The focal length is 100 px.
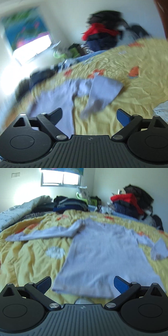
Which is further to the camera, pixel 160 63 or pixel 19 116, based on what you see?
pixel 160 63

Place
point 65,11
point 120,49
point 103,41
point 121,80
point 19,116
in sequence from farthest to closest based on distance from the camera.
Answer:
1. point 65,11
2. point 103,41
3. point 120,49
4. point 121,80
5. point 19,116

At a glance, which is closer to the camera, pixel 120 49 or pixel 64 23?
pixel 120 49

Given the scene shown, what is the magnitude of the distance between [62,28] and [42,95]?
8.822 ft

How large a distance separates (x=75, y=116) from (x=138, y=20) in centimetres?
208.8

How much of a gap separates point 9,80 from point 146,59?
7.453ft

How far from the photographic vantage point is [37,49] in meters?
2.12

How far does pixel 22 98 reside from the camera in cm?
92.6

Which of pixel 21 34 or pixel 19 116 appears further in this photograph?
pixel 21 34

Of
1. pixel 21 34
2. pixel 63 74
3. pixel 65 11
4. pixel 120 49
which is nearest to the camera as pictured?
pixel 120 49

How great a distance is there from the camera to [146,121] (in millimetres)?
70

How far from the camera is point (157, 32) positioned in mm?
1314

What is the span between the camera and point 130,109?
210mm

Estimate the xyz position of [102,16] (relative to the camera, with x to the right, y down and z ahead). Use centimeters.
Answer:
(30.4, -119.0, 137.6)

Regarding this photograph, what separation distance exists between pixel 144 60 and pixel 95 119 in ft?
1.09

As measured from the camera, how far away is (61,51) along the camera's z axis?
2.16 m

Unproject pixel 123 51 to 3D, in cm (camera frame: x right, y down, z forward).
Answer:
(25.6, -21.2, 56.4)

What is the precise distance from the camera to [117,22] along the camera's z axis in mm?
1413

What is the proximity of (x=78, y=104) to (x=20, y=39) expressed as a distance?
2348mm

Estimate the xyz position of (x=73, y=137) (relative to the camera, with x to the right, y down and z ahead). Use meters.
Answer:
(-0.008, 0.035, 0.057)

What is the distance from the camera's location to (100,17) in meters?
1.40

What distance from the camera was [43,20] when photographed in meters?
2.13

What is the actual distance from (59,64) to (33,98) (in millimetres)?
715
